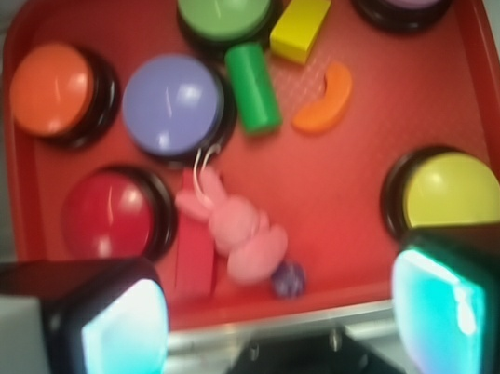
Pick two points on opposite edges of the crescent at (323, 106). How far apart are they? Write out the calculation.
Physical span ≈ 5.9 cm
Edge pixels: (305, 133), (349, 70)
Span in the image = √((349 − 305)² + (133 − 70)²) = 77 px
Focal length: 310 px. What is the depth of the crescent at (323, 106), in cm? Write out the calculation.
Depth = focal length × physical span ÷ span in the image = 310 × 5.9 ÷ 77 = 23.8 cm
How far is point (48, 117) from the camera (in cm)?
22.4
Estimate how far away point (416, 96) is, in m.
0.246
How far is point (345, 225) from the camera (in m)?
0.238
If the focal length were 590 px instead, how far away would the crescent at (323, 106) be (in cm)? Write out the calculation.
Depth = focal length × physical span ÷ span in the image = 590 × 5.9 ÷ 77 = 45.2 cm
